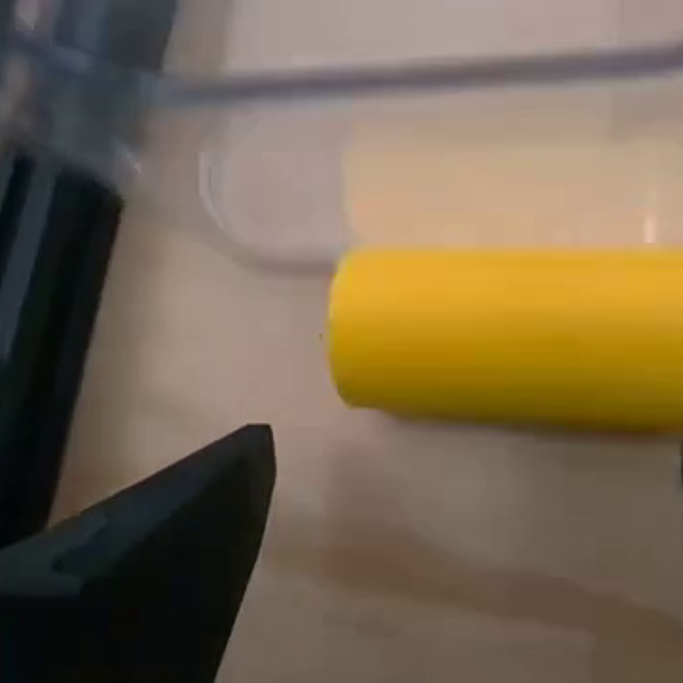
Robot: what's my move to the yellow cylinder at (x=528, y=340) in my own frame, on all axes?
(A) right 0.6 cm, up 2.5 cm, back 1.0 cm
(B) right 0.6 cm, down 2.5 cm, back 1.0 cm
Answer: A
